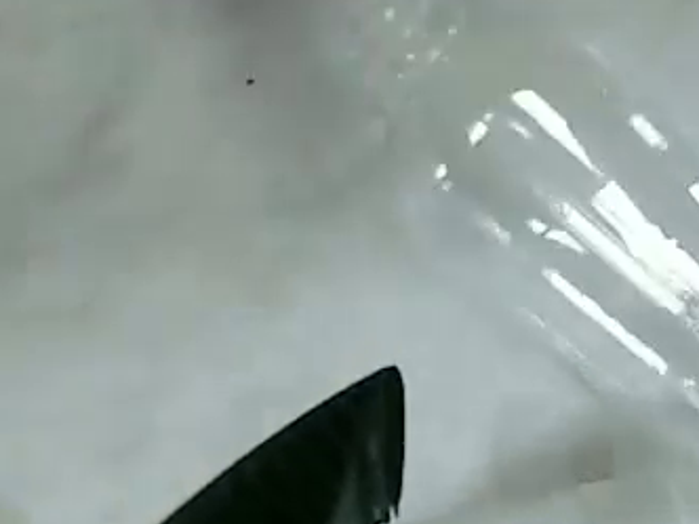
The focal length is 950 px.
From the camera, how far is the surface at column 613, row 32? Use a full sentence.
The surface at column 613, row 32 appears at a camera distance of 0.15 meters.

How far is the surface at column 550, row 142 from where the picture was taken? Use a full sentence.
The surface at column 550, row 142 is at a depth of 0.15 meters.

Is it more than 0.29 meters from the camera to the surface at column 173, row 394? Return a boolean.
False

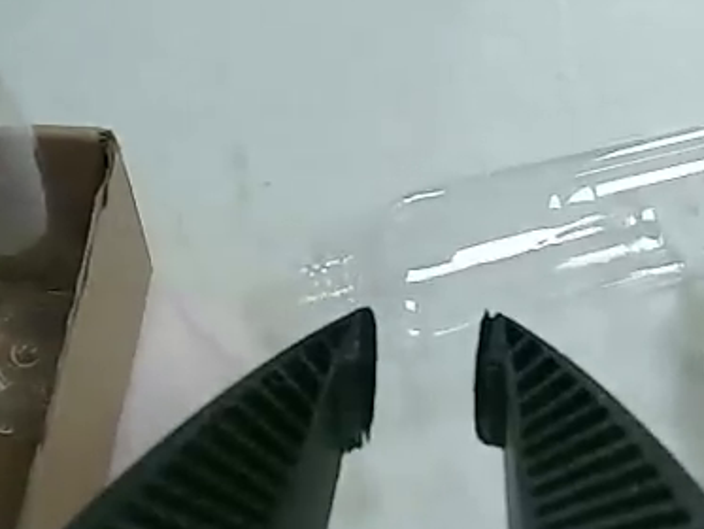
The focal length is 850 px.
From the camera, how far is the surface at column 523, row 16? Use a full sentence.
The surface at column 523, row 16 appears at a camera distance of 0.29 meters.

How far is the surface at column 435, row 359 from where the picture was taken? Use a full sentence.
The surface at column 435, row 359 is at a depth of 0.22 meters.

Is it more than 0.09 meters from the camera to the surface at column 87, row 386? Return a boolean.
True

